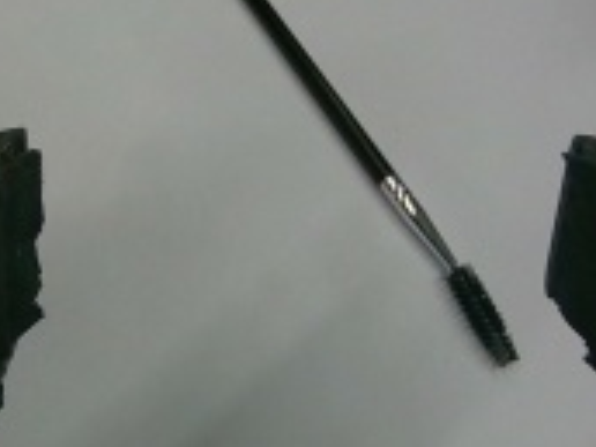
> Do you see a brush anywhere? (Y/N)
Y
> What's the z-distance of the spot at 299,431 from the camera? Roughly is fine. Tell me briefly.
From the viewpoint of this photo, the spot at 299,431 is 18 centimeters away.
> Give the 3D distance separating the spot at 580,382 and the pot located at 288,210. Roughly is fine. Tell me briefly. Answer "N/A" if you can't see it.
N/A
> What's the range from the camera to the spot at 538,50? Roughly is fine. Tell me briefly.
Seen from the camera, the spot at 538,50 lies at a depth of 25 centimeters.
